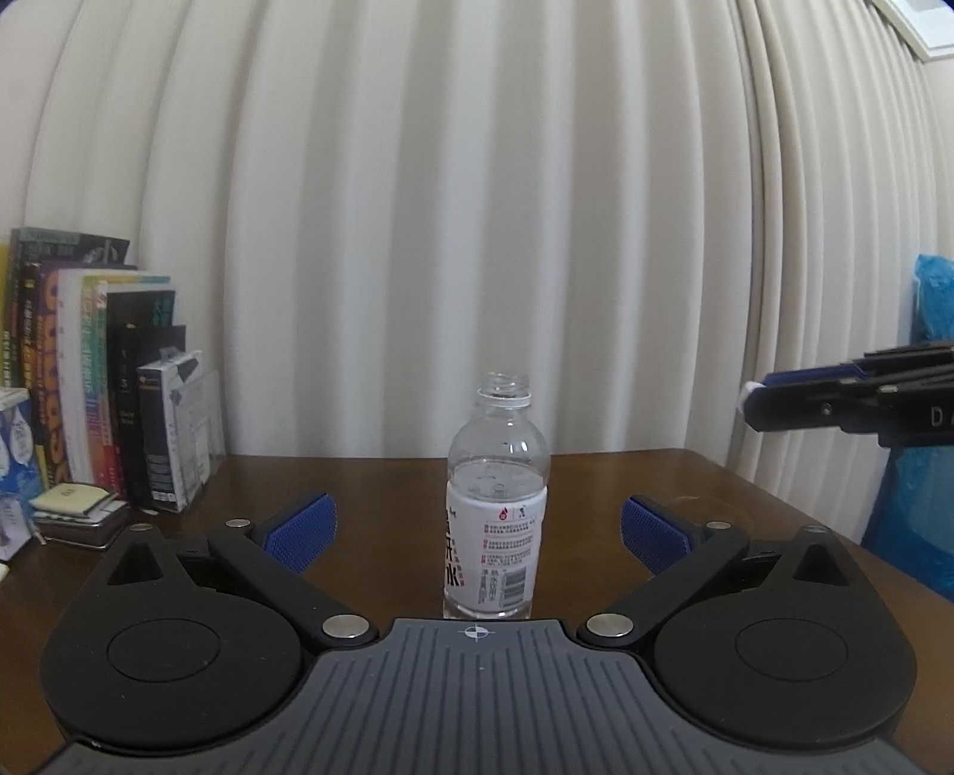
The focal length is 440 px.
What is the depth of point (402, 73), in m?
0.502
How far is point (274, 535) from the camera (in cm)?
9.3
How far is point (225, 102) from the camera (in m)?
0.443
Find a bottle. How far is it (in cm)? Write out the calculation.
Location: (498, 458)
Endpoints: (447, 494), (546, 498)
Size in the image = √((546 − 447)² + (498 − 494)²) = 99 px
Actual size ≈ 5.5 cm
Depth = focal length × actual size ÷ size in the image = 440 × 5.5 ÷ 99 = 24.4 cm
